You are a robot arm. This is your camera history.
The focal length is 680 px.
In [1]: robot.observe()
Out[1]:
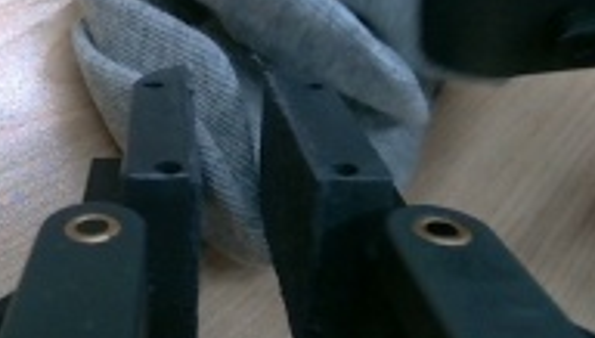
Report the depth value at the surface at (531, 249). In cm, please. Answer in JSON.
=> {"result_cm": 16.7}
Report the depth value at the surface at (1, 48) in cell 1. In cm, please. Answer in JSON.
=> {"result_cm": 11.4}
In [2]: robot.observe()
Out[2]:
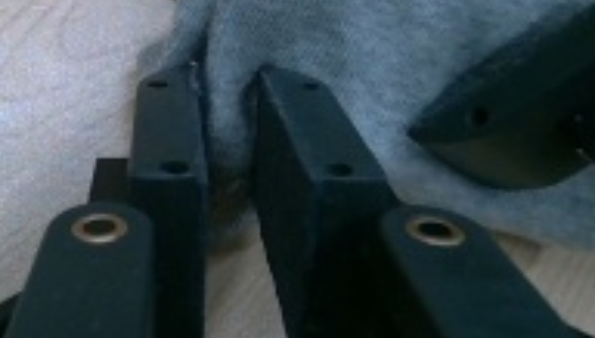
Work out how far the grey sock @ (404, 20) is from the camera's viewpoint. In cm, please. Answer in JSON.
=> {"result_cm": 10.5}
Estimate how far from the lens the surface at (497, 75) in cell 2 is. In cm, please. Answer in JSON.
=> {"result_cm": 10.6}
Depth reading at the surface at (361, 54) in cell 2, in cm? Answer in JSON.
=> {"result_cm": 10.1}
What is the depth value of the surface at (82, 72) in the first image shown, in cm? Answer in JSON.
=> {"result_cm": 12.2}
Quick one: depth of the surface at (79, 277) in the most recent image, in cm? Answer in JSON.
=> {"result_cm": 5.9}
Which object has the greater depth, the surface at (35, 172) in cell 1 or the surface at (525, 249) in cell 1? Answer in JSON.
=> {"result": "surface at (525, 249) in cell 1"}
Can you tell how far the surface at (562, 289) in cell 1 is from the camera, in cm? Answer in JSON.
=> {"result_cm": 16.6}
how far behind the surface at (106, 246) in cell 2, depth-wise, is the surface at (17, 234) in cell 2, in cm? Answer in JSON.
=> {"result_cm": 3.8}
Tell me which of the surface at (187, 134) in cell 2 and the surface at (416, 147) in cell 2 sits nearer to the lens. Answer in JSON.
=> {"result": "surface at (187, 134) in cell 2"}
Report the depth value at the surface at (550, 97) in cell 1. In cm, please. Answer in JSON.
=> {"result_cm": 20.4}
